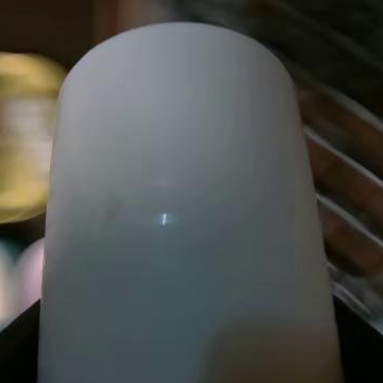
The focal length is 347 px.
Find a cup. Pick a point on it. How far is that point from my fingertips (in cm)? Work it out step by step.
Where the fingertips would meet: pixel (180, 316), depth: about 9.5 cm
Cup: pixel (179, 192), depth: about 6.3 cm
Forward = object depth - fingertip depth = 6.3 - 9.5 = -3.2 cm
Right of the fingertips: about 0.0 cm
Down from the fingertips: about -3.4 cm
Total distance = sqrt(forward^2 + right^2 + down^2) = sqrt((-3.2)^2 + 0.0^2 + (-3.4)^2) = 4.7 cm
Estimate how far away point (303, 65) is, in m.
0.288
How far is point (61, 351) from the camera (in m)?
0.062
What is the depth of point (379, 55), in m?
0.271
